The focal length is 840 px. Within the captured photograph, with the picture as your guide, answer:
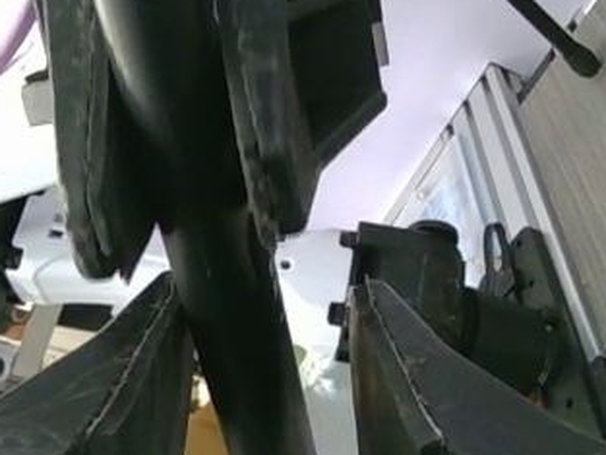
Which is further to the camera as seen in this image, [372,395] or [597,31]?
[597,31]

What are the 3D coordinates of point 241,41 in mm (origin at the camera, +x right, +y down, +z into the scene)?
(-8, -23, 102)

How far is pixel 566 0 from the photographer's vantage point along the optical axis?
2.114 ft

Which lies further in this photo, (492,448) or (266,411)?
(266,411)

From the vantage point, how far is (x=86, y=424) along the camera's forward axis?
79mm

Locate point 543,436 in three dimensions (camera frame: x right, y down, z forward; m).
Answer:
(0.021, 0.018, 0.075)

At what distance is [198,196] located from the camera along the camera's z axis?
10.5 cm

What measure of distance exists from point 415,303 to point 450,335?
0.027 meters

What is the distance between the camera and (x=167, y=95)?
100 millimetres

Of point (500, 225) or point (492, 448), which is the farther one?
point (500, 225)

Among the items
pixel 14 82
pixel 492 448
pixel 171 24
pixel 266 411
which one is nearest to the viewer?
pixel 492 448

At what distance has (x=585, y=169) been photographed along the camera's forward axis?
0.572 m

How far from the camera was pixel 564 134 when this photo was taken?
60.9cm

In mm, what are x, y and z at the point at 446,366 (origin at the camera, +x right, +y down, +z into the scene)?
(16, 16, 97)

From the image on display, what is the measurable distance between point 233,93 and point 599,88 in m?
0.536

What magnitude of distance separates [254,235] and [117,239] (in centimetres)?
1.8

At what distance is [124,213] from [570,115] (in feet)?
1.828

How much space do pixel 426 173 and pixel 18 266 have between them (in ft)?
1.444

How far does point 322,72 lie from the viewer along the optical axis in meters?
0.163

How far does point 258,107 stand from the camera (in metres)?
0.098

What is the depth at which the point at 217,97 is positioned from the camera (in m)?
0.103

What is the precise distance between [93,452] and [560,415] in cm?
47.2

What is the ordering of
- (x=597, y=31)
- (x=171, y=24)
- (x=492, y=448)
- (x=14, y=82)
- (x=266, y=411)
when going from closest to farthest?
(x=492, y=448), (x=171, y=24), (x=266, y=411), (x=14, y=82), (x=597, y=31)
